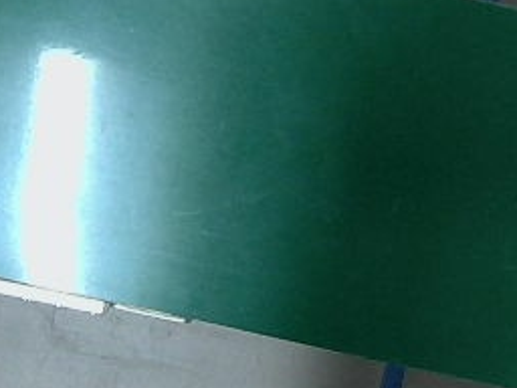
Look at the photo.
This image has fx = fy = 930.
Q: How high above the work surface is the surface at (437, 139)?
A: Its height is 2.8 inches.
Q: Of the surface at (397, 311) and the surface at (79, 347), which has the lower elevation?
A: The surface at (79, 347) is lower.
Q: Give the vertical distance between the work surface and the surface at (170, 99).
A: Its height is 2.7 inches.
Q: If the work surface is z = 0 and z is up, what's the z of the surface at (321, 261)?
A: It's 2.8 inches up.
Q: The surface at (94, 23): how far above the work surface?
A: It's 2.7 inches up.
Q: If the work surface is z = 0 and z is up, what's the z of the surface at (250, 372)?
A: It's 0.0 inches up.
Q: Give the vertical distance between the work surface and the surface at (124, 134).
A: It's 2.7 inches up.
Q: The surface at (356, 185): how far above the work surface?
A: It's 2.8 inches up.
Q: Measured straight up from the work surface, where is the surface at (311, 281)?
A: It's 2.8 inches up.
